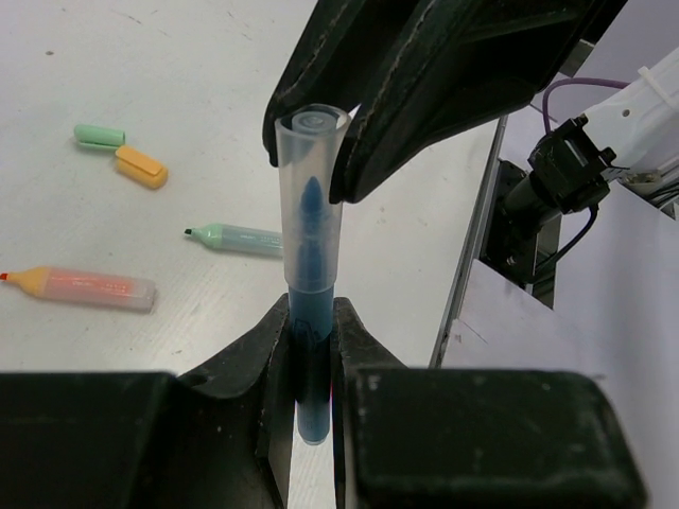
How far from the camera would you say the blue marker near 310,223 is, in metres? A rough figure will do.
0.08
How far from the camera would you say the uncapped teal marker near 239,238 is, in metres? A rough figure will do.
0.38
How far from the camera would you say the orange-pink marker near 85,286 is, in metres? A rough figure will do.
0.31
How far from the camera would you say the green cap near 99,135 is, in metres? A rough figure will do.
0.37
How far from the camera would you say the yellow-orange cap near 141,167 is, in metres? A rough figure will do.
0.37
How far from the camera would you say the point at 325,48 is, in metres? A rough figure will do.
0.08
